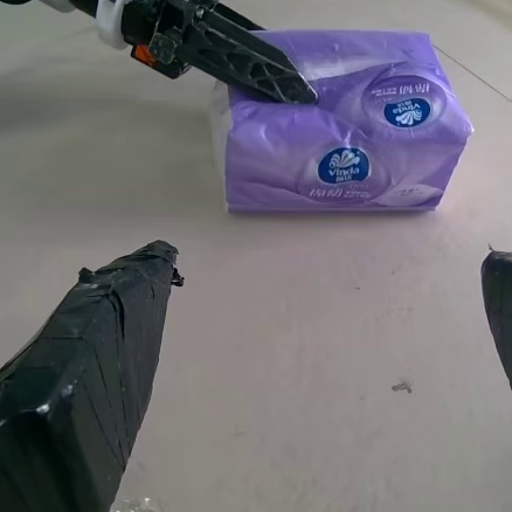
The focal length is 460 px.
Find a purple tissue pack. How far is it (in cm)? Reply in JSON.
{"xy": [380, 143], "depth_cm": 23.8}
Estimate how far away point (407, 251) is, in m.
0.247
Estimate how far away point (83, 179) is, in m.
0.277
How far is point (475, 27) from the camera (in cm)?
42.2
